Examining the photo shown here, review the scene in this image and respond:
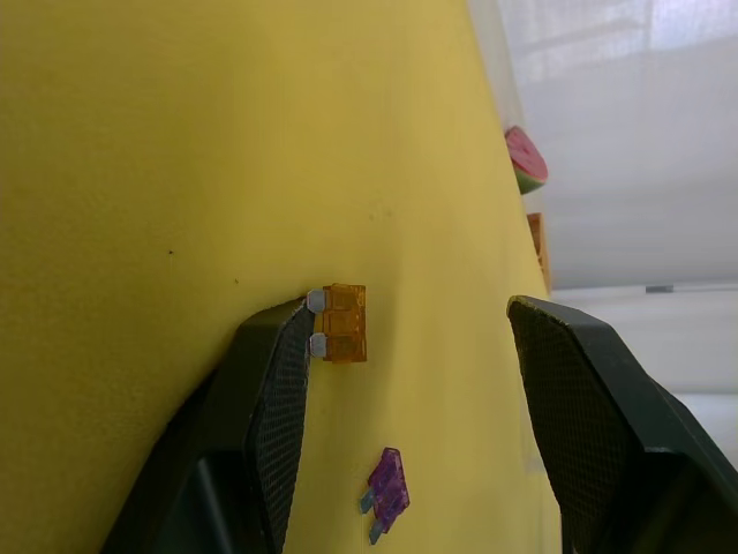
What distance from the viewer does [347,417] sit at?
111 mm

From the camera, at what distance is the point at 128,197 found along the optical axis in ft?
0.213

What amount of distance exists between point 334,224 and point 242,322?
0.045 meters

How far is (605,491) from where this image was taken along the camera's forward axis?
0.061 m

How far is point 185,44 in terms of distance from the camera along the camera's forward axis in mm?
76

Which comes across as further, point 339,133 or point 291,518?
point 339,133

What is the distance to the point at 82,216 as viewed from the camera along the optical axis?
0.195 feet

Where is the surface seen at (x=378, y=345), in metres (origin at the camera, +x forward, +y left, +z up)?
(0.128, -0.002, -0.019)

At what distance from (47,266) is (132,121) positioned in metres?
0.025

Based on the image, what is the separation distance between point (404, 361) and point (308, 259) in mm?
54

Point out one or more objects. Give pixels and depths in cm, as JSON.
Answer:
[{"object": "brown fuse", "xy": [345, 323], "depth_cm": 9.6}]

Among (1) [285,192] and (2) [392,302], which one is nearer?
(1) [285,192]

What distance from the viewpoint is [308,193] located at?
10.6 cm

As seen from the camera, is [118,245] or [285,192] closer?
[118,245]

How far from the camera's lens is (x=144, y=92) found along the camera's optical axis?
6.9 centimetres

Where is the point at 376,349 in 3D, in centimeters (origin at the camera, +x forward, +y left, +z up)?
(12.6, -0.2, -1.9)

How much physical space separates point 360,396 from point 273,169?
6.0 centimetres

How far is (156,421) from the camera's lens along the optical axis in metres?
0.065
